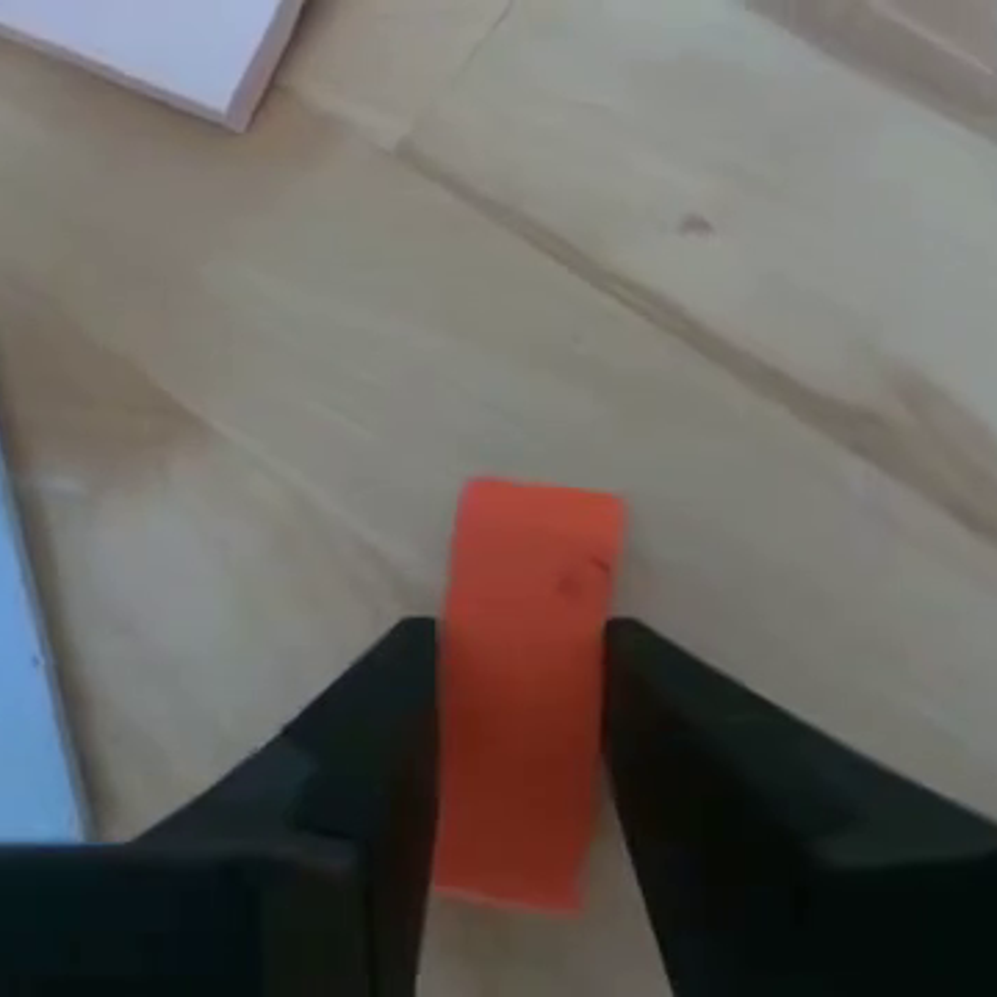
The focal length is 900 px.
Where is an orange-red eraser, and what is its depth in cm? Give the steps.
Pixel: (535, 535)
Endpoints: (498, 905), (542, 486)
Size in pixels = sqrt((542 - 498)**2 + (905 - 486)**2) = 421 px
Physical size ~ 4.7 cm
Depth = focal length * physical size / size in pixels = 900 * 4.7 / 421 = 10.0 cm
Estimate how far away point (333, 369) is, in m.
0.115
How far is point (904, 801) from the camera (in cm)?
6.3
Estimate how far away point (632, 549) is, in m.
0.106
